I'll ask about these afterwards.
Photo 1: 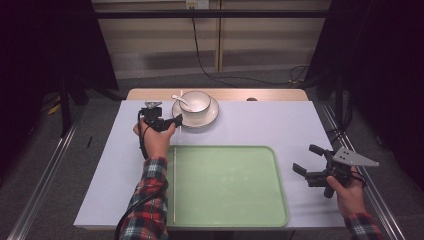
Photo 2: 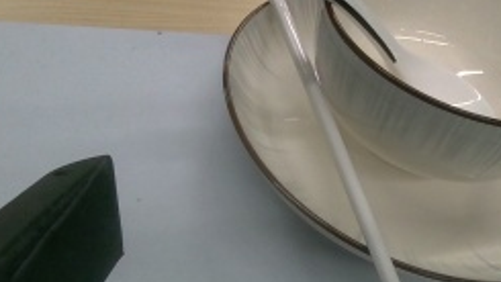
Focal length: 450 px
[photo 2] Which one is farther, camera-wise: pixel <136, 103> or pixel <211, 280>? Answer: Pixel <136, 103>.
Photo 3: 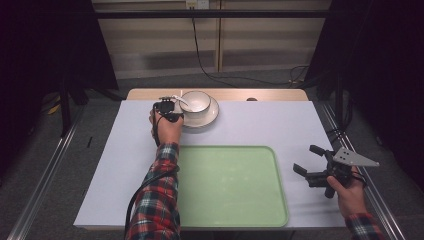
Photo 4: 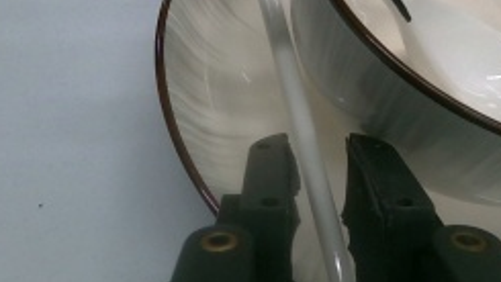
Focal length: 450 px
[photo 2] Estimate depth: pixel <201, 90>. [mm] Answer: 223 millimetres.
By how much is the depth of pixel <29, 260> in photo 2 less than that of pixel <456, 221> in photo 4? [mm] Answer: 65 millimetres.
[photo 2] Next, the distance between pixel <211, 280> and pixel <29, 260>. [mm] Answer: 104 millimetres.
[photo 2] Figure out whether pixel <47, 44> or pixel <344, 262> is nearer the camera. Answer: Pixel <344, 262>.
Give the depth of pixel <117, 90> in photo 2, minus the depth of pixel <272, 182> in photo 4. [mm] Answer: 130 millimetres.
